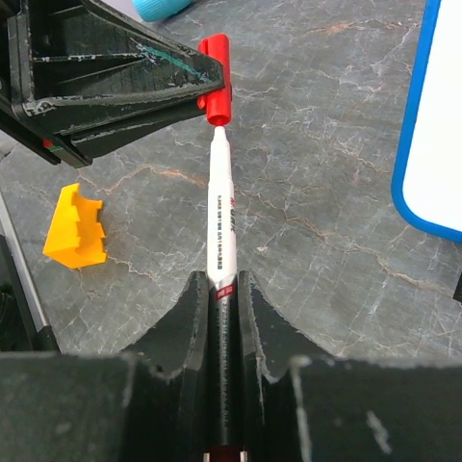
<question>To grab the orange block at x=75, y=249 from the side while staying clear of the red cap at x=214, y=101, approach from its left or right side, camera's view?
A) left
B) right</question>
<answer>A)</answer>
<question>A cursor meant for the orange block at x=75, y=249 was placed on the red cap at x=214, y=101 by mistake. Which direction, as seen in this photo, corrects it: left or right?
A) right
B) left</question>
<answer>B)</answer>
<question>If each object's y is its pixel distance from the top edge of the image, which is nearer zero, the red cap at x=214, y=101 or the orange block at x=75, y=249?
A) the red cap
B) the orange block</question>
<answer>A)</answer>
